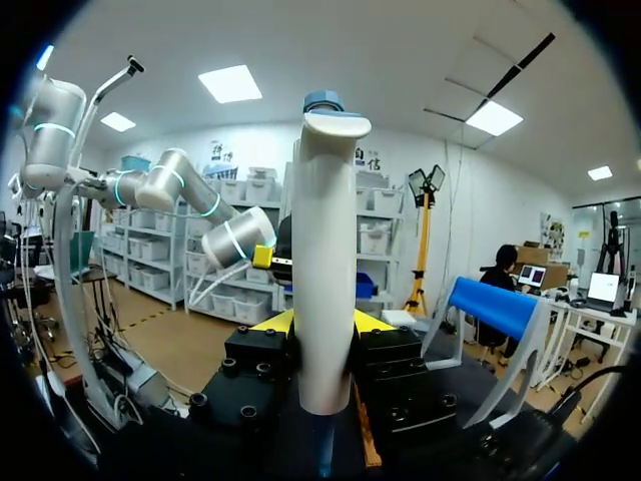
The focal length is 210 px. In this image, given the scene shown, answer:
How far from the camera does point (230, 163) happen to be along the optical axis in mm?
2605

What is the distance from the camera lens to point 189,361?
1213 mm

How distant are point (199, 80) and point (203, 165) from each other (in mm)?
1317

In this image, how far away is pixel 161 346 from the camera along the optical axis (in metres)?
1.248

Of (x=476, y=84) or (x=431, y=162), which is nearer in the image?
(x=476, y=84)

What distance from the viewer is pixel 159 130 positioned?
252.0 cm

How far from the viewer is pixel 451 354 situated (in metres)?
0.499

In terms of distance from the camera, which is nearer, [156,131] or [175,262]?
[175,262]

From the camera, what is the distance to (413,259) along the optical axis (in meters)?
2.463

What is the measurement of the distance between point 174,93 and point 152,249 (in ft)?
6.755

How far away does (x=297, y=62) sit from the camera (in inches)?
58.49

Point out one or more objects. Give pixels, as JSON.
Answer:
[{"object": "pipette", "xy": [326, 272]}]

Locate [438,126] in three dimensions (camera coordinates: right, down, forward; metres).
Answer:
(1.492, -1.410, 2.238)

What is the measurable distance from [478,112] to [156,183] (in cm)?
277.8

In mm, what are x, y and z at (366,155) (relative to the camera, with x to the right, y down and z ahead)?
(526, -996, 2543)

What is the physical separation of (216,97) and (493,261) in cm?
437.3

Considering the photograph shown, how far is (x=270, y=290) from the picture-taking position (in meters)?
2.027

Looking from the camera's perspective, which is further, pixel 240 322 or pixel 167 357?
pixel 240 322
